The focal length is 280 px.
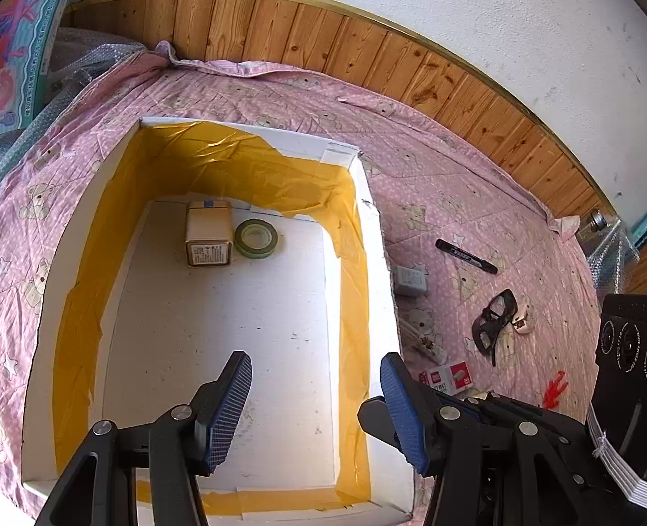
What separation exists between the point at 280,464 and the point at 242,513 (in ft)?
0.302

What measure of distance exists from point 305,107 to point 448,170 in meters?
0.335

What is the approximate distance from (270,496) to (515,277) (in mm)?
523

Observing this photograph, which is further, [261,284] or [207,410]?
[261,284]

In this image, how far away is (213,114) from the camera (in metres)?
0.396

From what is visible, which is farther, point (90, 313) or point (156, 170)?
point (156, 170)

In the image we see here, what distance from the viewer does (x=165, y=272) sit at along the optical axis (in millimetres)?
257

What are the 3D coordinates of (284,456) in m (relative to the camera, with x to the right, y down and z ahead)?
(-0.034, 0.168, 0.204)

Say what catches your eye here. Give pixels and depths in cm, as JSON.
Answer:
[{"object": "small cream carton", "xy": [207, 239], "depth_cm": 24.3}, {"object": "black marker", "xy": [466, 256], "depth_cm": 41.2}, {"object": "wooden wall panel", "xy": [408, 64], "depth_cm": 47.2}, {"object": "green tape roll", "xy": [256, 238], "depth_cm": 30.7}, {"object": "white charger", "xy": [410, 281], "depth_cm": 33.1}, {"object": "white cardboard box", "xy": [380, 267], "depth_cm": 18.7}]

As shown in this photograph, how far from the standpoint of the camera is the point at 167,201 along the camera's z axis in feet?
0.963

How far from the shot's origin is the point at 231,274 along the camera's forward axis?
0.922 ft

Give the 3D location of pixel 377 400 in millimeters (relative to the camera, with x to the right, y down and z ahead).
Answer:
(23, 58, 109)

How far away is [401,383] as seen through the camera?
0.092m

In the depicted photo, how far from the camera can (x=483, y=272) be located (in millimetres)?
425

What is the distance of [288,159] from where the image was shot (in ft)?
0.887

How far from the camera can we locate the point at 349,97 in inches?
21.43

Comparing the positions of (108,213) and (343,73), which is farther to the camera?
(343,73)

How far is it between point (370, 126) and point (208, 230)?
0.437m
